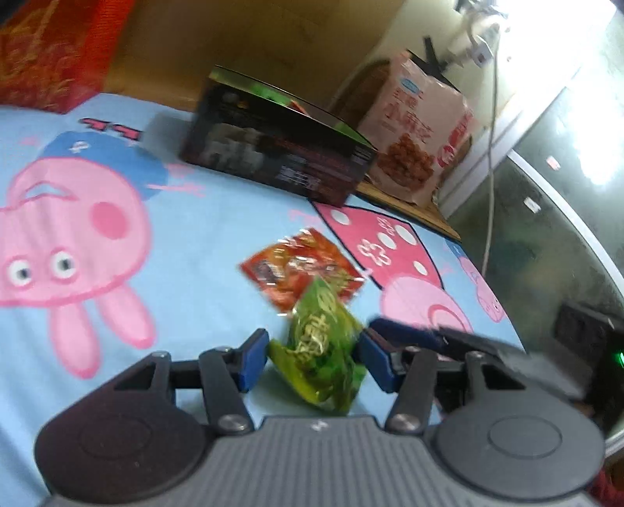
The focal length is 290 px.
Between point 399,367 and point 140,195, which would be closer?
point 399,367

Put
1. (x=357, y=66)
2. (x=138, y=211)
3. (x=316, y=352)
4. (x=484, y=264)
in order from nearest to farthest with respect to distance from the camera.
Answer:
1. (x=316, y=352)
2. (x=138, y=211)
3. (x=357, y=66)
4. (x=484, y=264)

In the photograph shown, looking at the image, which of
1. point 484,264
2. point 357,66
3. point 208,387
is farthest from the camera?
point 484,264

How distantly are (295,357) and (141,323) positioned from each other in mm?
82

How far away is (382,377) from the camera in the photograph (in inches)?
4.24

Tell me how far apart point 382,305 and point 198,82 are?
15.25 inches

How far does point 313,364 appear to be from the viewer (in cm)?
14.2

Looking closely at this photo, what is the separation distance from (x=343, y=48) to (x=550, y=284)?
1.957 ft

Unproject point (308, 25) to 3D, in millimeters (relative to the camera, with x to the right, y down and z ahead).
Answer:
(-15, -343, 304)

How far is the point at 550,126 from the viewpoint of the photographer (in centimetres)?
45.4

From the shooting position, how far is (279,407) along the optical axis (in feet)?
0.450

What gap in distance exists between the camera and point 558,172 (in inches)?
17.79

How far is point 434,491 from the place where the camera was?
0.127 feet

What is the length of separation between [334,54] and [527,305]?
61.2 centimetres

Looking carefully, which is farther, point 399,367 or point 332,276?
point 332,276

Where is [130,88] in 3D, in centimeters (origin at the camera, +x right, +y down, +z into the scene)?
(-26.3, -25.0, 28.1)

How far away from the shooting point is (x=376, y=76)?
406mm

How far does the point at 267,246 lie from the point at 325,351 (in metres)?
0.107

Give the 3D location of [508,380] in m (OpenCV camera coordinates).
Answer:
(0.057, 0.034, 0.069)

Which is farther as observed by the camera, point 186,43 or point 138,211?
point 186,43

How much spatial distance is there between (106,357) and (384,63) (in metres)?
0.533

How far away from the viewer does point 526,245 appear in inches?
20.55

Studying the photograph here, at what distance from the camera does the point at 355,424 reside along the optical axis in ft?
0.198
